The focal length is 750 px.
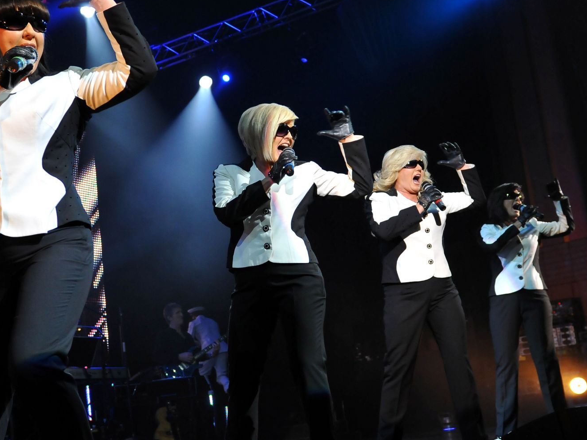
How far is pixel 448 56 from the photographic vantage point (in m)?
11.4

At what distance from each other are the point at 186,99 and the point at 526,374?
6638 millimetres

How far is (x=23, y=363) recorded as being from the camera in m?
2.00

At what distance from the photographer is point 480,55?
11353 mm

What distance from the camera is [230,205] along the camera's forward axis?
3.50m

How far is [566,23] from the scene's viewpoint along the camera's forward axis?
448 inches

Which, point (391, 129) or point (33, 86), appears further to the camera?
point (391, 129)

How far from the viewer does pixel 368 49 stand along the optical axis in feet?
36.7

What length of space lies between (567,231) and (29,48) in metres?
5.23

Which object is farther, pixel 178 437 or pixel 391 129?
pixel 391 129

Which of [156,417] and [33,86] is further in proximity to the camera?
[156,417]

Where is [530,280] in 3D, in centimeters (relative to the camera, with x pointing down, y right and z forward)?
(43, 169, 539)

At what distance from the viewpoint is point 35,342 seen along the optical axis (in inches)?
80.0

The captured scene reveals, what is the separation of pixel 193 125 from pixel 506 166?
497 centimetres

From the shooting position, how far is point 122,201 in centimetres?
1174

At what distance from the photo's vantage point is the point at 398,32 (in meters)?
11.2

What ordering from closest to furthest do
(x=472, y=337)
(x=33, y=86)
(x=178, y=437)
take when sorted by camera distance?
(x=33, y=86) < (x=178, y=437) < (x=472, y=337)

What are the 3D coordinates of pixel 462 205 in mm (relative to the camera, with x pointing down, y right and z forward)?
(-96, 1130, 5067)

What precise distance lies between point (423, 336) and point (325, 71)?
166 inches

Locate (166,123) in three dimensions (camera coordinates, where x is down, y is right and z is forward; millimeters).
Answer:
(-1579, -2074, 12148)

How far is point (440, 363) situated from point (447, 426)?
125 cm

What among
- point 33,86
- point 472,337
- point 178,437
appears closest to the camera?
point 33,86

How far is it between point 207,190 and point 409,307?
8.02m
